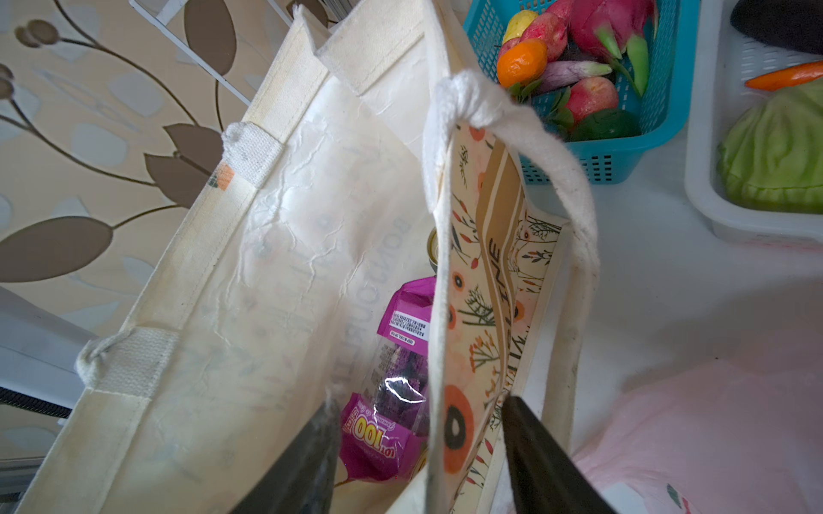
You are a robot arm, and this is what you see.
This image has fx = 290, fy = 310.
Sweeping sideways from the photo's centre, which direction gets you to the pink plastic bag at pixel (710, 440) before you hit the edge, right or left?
Right.

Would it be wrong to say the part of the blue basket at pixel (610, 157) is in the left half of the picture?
Yes.

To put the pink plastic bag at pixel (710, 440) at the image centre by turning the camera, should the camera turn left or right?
Right.

